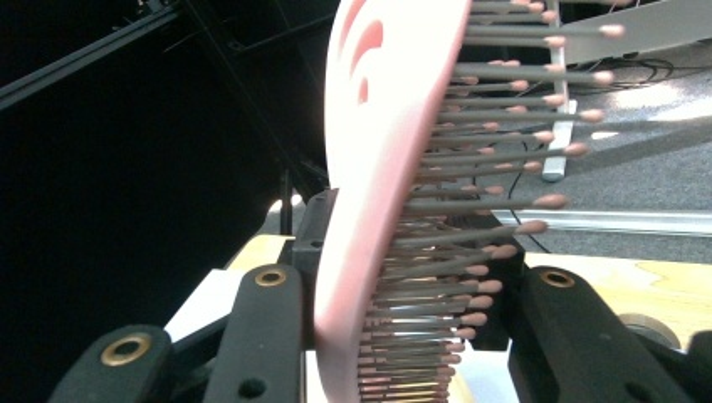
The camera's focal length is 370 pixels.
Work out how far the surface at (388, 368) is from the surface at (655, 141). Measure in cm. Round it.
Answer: approx. 151 cm
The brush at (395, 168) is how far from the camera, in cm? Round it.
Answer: approx. 5 cm
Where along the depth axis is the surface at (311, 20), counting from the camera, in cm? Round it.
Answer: approx. 120 cm
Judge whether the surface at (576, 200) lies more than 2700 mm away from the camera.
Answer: no
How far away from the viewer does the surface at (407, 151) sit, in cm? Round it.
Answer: approx. 5 cm
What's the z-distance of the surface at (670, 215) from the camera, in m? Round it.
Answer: approx. 0.98 m
